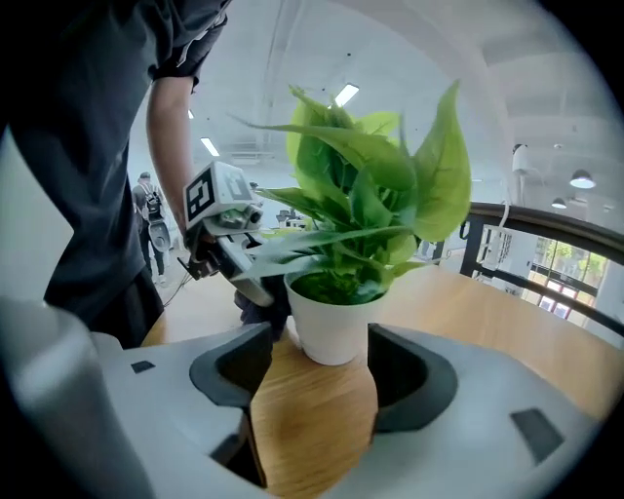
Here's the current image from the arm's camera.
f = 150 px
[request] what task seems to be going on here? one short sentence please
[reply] someone seems to be using hand-held grippers to grasp or move a potted plant.
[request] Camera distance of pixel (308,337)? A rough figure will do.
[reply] about 151 mm
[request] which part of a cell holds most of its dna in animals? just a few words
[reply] the nucleus
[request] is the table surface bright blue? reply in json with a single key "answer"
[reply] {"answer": "no"}
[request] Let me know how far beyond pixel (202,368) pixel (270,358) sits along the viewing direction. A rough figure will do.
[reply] about 61 mm
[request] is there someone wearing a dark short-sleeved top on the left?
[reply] yes, there is
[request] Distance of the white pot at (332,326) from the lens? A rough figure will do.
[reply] about 131 mm
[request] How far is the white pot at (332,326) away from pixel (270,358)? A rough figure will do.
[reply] about 63 mm
